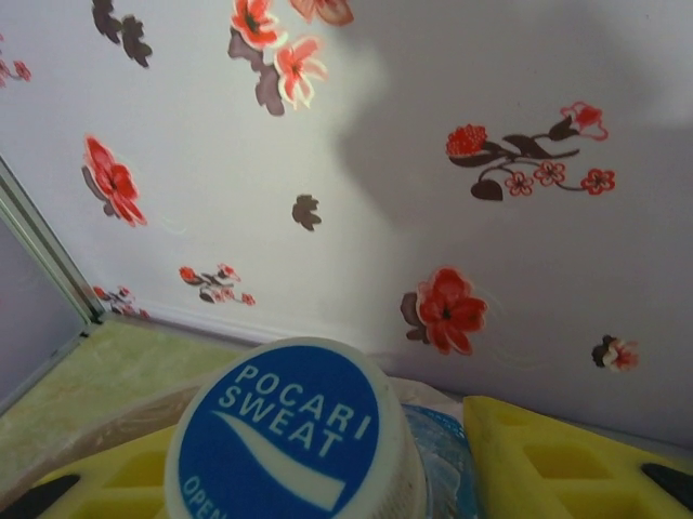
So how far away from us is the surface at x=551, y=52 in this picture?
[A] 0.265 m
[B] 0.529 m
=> A
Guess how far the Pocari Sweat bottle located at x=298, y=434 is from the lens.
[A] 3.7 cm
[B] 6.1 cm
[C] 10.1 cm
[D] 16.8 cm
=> B
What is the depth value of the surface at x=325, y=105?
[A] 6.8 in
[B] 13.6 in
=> B
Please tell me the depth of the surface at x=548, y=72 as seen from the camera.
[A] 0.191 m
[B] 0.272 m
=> B
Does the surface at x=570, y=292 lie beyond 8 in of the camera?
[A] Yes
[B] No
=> A
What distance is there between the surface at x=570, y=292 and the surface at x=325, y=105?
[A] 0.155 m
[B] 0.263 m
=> B
